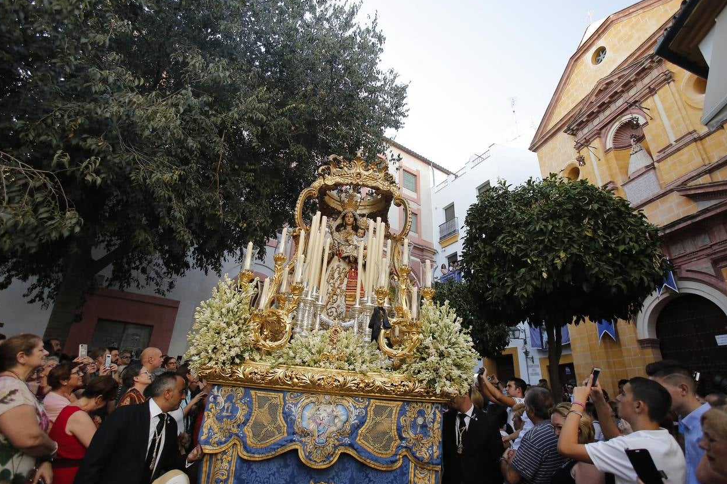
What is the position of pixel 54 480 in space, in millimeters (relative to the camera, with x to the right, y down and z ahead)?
(-2177, 1682, 2760)

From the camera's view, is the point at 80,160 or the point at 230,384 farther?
the point at 80,160

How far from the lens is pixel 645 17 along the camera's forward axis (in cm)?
1220

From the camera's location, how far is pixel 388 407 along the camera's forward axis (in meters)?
3.25

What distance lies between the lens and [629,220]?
7.35m

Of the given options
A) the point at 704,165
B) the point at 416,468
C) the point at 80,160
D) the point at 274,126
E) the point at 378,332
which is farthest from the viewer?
the point at 704,165

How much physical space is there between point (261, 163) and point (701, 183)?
35.0ft

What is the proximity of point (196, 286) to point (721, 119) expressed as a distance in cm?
1291

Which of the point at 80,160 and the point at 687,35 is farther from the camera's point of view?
the point at 80,160

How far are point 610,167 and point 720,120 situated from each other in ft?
32.2

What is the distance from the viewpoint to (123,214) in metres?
7.33

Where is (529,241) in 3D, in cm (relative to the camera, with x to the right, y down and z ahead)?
(335, -1, 771)

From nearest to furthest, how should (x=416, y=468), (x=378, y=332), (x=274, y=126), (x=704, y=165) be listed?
(x=416, y=468), (x=378, y=332), (x=274, y=126), (x=704, y=165)

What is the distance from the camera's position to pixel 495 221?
844 cm

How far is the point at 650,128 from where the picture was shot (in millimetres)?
11230

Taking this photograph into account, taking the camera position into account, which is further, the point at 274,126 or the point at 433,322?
the point at 274,126

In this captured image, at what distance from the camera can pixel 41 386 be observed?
4.29 m

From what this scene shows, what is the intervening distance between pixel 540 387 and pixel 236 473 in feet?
9.21

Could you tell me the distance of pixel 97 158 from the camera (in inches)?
238

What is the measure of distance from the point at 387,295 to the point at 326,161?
648 cm

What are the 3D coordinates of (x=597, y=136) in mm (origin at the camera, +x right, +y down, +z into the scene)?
(7989, -3588, 12946)

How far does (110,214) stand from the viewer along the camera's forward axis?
306 inches

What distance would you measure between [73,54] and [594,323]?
46.1 feet
